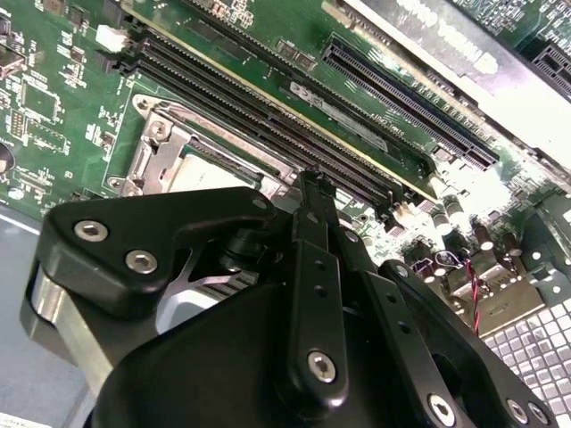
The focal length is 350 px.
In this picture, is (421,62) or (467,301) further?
(467,301)

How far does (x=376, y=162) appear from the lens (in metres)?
0.134

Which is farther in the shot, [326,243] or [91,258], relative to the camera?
[326,243]

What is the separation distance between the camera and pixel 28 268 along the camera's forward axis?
0.681ft

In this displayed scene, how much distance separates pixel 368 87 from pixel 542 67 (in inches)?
2.43

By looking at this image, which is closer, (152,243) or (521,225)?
(152,243)

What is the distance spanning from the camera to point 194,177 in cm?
18.0

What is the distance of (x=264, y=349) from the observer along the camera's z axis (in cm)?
7.1

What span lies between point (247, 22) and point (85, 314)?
0.396ft

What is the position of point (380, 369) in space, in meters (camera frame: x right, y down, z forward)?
(0.021, 0.034, 0.076)

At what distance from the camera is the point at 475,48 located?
0.239 ft

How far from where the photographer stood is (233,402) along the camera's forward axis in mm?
58

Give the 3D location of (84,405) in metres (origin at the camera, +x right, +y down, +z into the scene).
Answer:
(-0.103, 0.100, 0.180)

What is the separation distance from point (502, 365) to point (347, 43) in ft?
0.397

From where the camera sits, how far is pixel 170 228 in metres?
0.084

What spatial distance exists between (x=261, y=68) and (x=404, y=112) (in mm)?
60

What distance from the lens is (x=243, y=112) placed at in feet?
0.536

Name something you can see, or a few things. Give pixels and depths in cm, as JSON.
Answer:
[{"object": "socket", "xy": [165, 152], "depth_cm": 17.4}]
